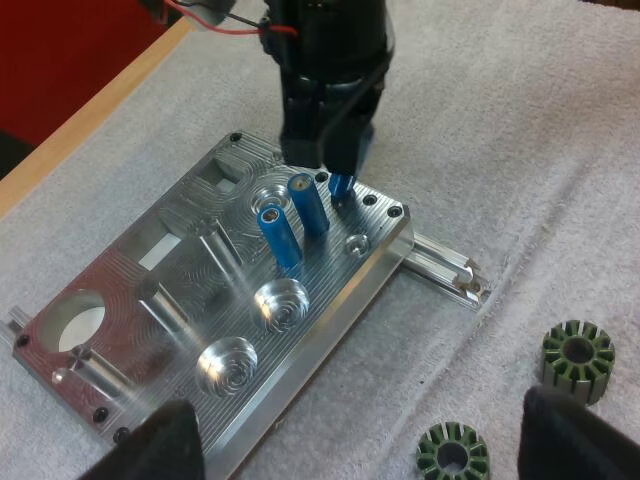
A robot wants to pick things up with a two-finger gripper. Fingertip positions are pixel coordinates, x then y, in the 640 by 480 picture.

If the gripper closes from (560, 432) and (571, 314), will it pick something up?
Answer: Yes

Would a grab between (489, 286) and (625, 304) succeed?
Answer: No

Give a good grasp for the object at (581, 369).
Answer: [[522, 358], [628, 386]]

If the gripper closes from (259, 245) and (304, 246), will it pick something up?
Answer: Yes

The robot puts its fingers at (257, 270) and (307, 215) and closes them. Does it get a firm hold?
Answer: No

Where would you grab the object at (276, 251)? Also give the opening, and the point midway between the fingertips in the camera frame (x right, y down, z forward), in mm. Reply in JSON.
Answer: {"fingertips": [[275, 267], [291, 219]], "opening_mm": 40, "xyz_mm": [-33, -6, 409]}

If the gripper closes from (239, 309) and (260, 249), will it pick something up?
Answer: No

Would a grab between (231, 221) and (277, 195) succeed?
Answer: No

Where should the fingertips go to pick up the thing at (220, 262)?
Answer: [[199, 268], [247, 239]]

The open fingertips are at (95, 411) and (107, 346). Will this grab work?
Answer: Yes

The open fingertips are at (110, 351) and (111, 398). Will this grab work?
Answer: Yes

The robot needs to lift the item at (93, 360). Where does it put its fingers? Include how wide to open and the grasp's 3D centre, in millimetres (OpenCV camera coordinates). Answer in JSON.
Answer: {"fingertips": [[80, 402], [124, 352]], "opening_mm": 38, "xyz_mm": [-143, 79, 383]}

